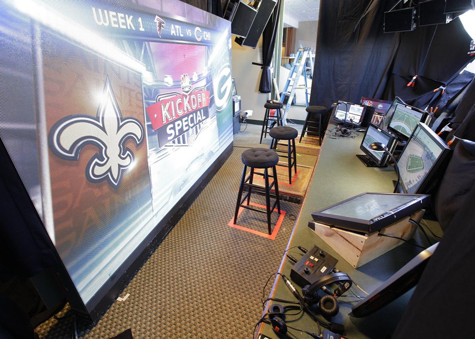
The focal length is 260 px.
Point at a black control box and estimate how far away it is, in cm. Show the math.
Position in the image: (312, 267)
Edges: (292, 280), (331, 256)
Size in the image = sqrt((331 - 292)**2 + (280 - 256)**2) = 46 px
True size ~ 16.4 cm
Distance = focal length * true size / size in the image = 260 * 16.4 / 46 = 92.7 cm
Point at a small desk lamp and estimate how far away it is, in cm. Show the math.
Position in the image: (385, 150)
Edges: (376, 142), (398, 187)
Size in the image = sqrt((398 - 376)**2 + (187 - 142)**2) = 50 px
True size ~ 28.6 cm
Distance = focal length * true size / size in the image = 260 * 28.6 / 50 = 148.7 cm
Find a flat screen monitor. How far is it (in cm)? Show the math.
Position in the image: (370, 211)
Edges: (314, 220), (429, 201)
Size in the image = sqrt((429 - 314)**2 + (220 - 201)**2) = 117 px
True size ~ 45.5 cm
Distance = focal length * true size / size in the image = 260 * 45.5 / 117 = 101.1 cm
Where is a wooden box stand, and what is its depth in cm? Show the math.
Position in the image: (366, 242)
Edges: (328, 244), (414, 233)
Size in the image = sqrt((414 - 328)**2 + (244 - 233)**2) = 87 px
True size ~ 32.7 cm
Distance = focal length * true size / size in the image = 260 * 32.7 / 87 = 97.7 cm
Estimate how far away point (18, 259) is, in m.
1.000
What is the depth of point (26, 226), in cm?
98.7
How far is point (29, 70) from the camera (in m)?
0.907
